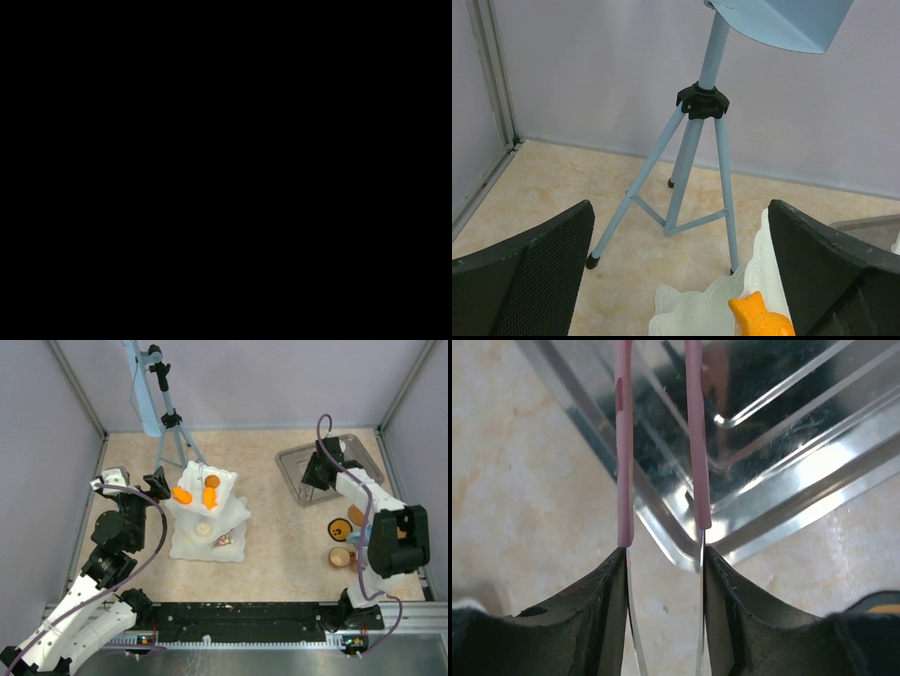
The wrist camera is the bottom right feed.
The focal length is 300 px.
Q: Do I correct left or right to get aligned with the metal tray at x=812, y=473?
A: right
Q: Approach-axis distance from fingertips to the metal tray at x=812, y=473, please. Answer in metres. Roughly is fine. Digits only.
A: 0.07
